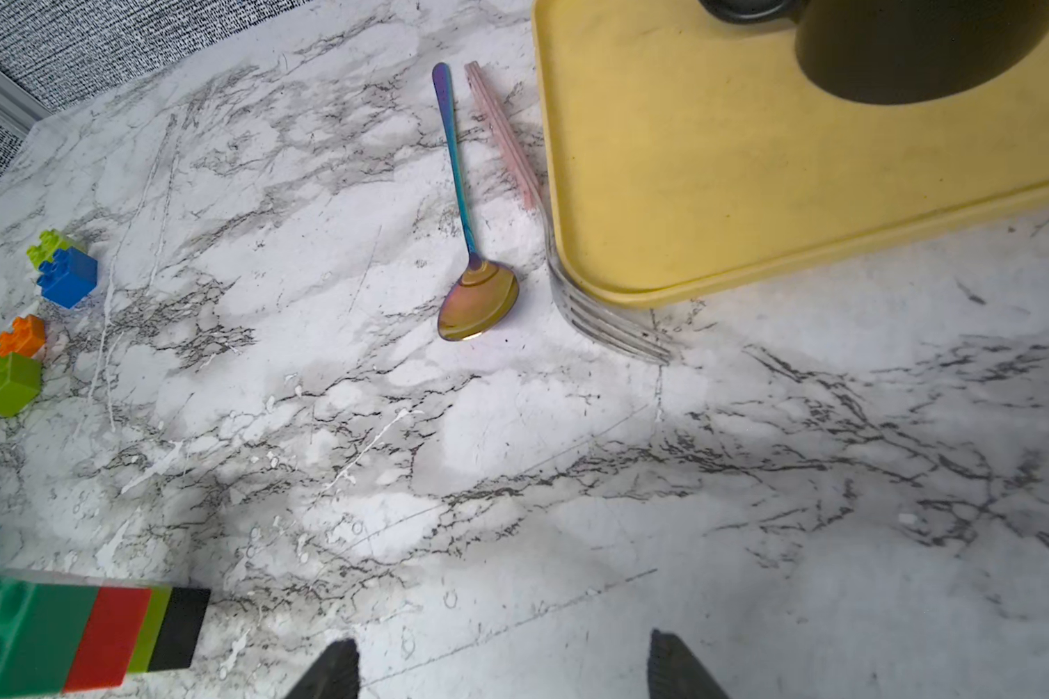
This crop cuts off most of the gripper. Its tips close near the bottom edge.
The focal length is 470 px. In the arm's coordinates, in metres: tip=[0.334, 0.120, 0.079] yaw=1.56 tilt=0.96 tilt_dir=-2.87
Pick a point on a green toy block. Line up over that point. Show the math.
Green toy block: at (7, 389)
Going straight down, the gripper lands at: (579, 662)
Error right in the picture ~ -0.413 m
Error up in the picture ~ 0.159 m
Picture right, in the arm's axes = (cos(yaw), sin(yaw)) = (cos(1.56), sin(1.56)) = (0.011, 1.000)
Picture up, in the arm's axes = (-sin(yaw), cos(yaw)) = (-1.000, 0.011)
Move = error right * picture right + error up * picture up = -0.413 * (0.011, 1.000) + 0.159 * (-1.000, 0.011) = (-0.164, -0.411) m
Target = tip + move = (0.334, 0.120) + (-0.164, -0.411) = (0.170, -0.291) m
Distance to move = sqrt((-0.164)**2 + (-0.411)**2) = 0.443 m
Lined up before the move (within 0.02 m)? 0.443 >= 0.02, so no
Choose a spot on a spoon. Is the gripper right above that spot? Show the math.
Spoon: at (481, 300)
Going straight down, the gripper lands at: (579, 662)
Error right in the picture ~ -0.030 m
Error up in the picture ~ 0.130 m
Picture right, in the arm's axes = (cos(yaw), sin(yaw)) = (cos(1.56), sin(1.56)) = (0.011, 1.000)
Picture up, in the arm's axes = (-sin(yaw), cos(yaw)) = (-1.000, 0.011)
Move = error right * picture right + error up * picture up = -0.030 * (0.011, 1.000) + 0.130 * (-1.000, 0.011) = (-0.130, -0.029) m
Target = tip + move = (0.334, 0.120) + (-0.130, -0.029) = (0.204, 0.091) m
Distance to move = sqrt((-0.130)**2 + (-0.029)**2) = 0.133 m
Lined up (within 0.02 m)? 0.133 >= 0.02, so no
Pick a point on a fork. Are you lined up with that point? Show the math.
Fork: at (587, 314)
Going straight down, the gripper lands at: (579, 662)
Error right in the picture ~ 0.015 m
Error up in the picture ~ 0.114 m
Picture right, in the arm's axes = (cos(yaw), sin(yaw)) = (cos(1.56), sin(1.56)) = (0.011, 1.000)
Picture up, in the arm's axes = (-sin(yaw), cos(yaw)) = (-1.000, 0.011)
Move = error right * picture right + error up * picture up = 0.015 * (0.011, 1.000) + 0.114 * (-1.000, 0.011) = (-0.114, 0.016) m
Target = tip + move = (0.334, 0.120) + (-0.114, 0.016) = (0.220, 0.136) m
Distance to move = sqrt((-0.114)**2 + 0.016**2) = 0.115 m
Lined up (within 0.02 m)? 0.115 >= 0.02, so no
